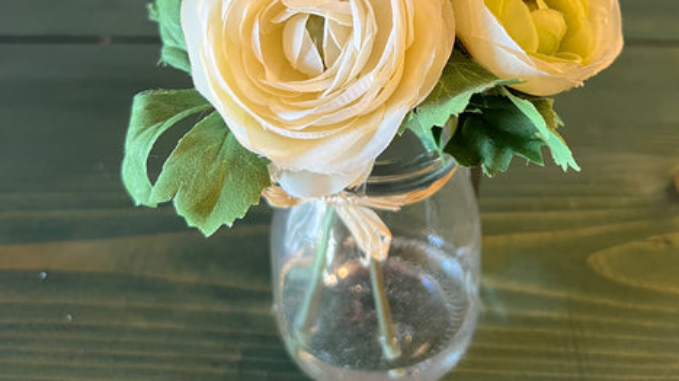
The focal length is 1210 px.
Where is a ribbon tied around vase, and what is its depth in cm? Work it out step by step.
Pixel: (361, 213)
Endpoints: (263, 197), (432, 195)
Size in the image = sqrt((432 - 263)^2 + (197 - 195)^2) = 169 px
Actual size: about 5.4 cm
Depth = focal length * actual size / size in the image = 1210 * 5.4 / 169 = 38.7 cm
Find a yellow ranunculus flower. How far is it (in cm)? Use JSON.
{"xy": [535, 15], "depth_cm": 33.1}
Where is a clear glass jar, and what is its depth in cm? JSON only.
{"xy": [383, 295], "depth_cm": 43.2}
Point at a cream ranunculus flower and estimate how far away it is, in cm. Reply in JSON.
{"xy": [316, 34], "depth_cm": 32.6}
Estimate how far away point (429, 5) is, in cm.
31.3
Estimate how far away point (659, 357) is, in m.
0.451
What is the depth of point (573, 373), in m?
0.446
